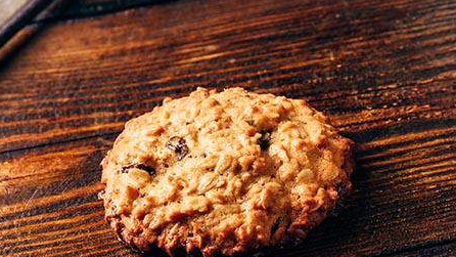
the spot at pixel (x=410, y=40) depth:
65.3 centimetres
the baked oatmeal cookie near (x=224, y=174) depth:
58.5 centimetres
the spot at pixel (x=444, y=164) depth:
60.5 centimetres
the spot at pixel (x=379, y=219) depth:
58.8 centimetres
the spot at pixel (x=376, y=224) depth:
58.7 centimetres
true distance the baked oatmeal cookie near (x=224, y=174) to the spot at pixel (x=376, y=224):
5.0 centimetres
